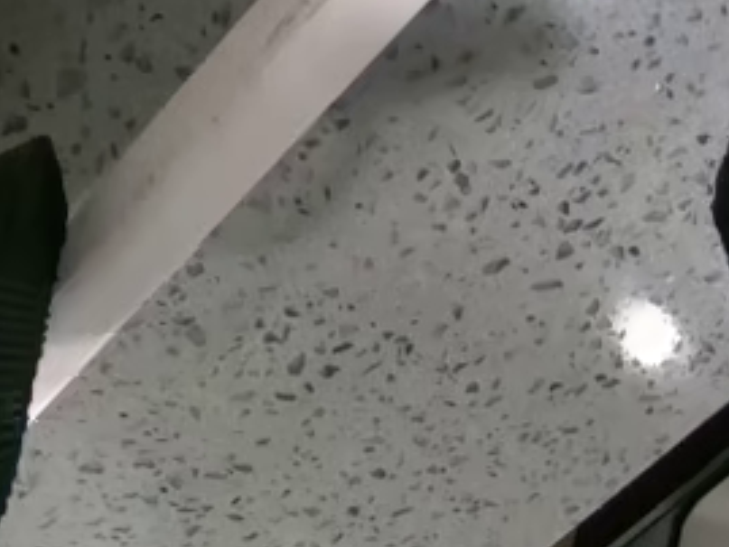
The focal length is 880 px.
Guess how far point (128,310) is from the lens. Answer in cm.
11.8 cm
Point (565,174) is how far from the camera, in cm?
16.4 cm
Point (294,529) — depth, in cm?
20.3 cm
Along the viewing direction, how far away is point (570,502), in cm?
22.0 cm
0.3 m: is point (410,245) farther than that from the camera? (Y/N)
N
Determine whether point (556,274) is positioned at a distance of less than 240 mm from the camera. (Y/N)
Y
